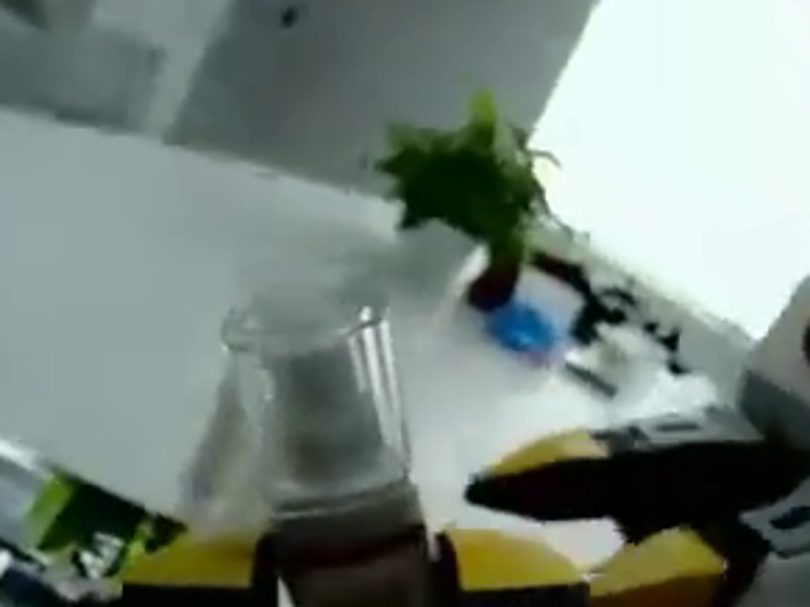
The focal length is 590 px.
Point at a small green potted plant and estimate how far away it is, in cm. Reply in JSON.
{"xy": [466, 176], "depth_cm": 105.2}
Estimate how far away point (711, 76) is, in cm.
194.8
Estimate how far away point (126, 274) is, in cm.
64.1
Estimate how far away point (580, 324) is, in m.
1.189
